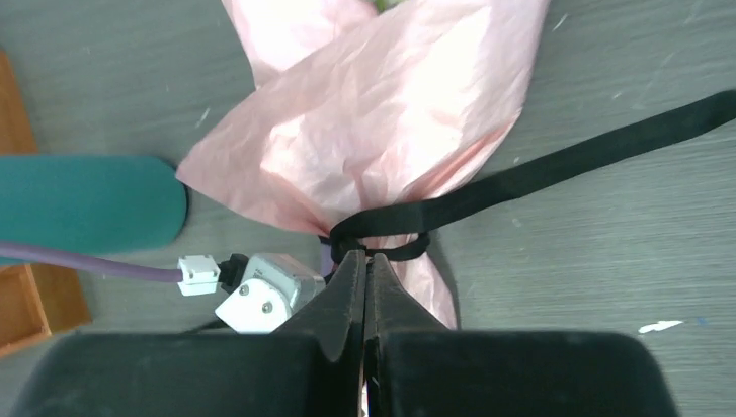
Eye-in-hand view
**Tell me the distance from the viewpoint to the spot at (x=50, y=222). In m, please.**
0.324

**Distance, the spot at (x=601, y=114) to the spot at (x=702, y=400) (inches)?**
8.9

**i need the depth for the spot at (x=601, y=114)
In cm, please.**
33.4

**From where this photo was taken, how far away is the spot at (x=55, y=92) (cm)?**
51.2

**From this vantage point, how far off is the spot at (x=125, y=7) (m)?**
0.475

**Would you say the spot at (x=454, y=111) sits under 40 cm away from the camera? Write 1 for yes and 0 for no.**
1

